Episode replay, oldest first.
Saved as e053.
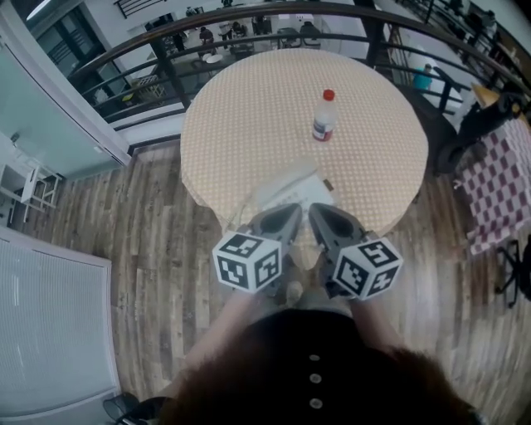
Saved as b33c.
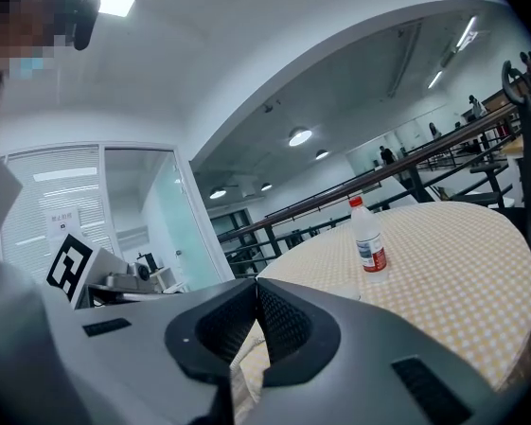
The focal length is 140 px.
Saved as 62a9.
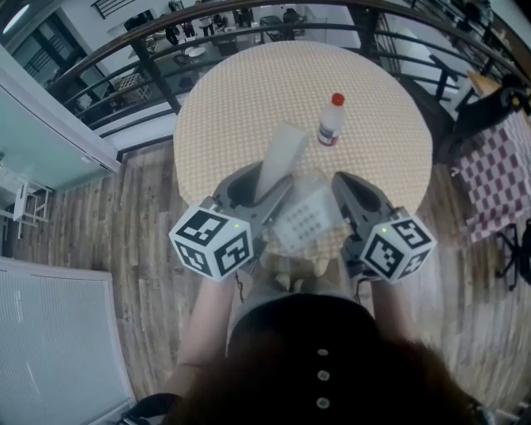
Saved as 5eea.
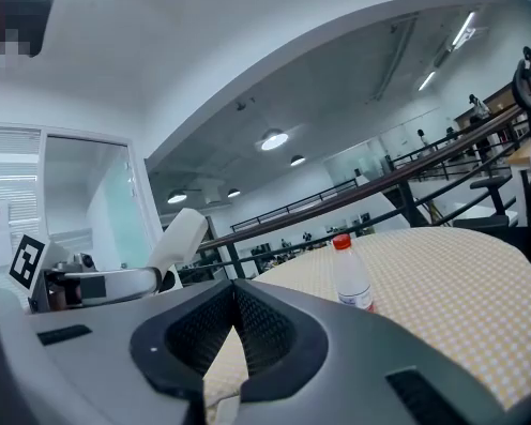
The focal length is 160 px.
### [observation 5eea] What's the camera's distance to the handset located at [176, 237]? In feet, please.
0.5 ft

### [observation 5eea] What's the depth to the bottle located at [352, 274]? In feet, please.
0.9 ft

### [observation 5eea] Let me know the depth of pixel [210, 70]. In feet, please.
3.8 ft

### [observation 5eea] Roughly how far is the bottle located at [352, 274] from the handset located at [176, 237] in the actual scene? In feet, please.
0.9 ft

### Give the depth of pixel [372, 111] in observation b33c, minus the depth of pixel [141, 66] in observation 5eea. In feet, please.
8.0 ft

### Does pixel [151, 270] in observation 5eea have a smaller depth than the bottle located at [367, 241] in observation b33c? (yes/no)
yes

